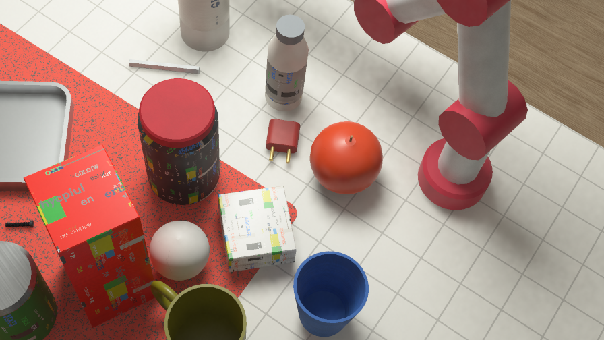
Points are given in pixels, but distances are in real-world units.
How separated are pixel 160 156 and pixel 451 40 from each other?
1.44m

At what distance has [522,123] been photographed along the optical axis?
1016 millimetres

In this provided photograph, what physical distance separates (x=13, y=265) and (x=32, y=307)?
0.04m

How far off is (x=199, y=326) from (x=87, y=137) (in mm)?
258

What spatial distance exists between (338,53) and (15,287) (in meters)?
0.48

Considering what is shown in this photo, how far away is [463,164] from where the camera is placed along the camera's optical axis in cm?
89.2

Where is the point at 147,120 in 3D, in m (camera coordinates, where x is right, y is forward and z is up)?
(-0.148, 0.817, 0.048)

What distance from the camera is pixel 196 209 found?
3.053ft

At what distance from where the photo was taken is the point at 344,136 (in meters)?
0.90

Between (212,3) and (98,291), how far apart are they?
0.35 m

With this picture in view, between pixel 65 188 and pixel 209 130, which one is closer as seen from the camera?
pixel 65 188

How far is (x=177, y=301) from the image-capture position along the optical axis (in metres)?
0.80

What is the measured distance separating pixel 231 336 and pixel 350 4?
0.46 meters

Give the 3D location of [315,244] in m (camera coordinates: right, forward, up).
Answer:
(0.014, 0.922, -0.081)

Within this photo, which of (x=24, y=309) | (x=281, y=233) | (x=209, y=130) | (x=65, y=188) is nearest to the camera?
(x=65, y=188)

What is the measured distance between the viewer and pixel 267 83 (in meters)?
0.97

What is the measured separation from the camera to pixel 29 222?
0.90 m

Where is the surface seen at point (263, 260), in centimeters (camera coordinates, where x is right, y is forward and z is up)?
(-4.0, 88.6, -9.4)

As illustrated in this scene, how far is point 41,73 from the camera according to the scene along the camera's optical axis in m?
1.00

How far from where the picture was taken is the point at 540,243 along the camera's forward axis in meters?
0.94

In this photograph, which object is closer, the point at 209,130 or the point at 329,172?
the point at 209,130

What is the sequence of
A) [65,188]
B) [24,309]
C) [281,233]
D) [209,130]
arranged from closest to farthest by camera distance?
[65,188], [24,309], [209,130], [281,233]
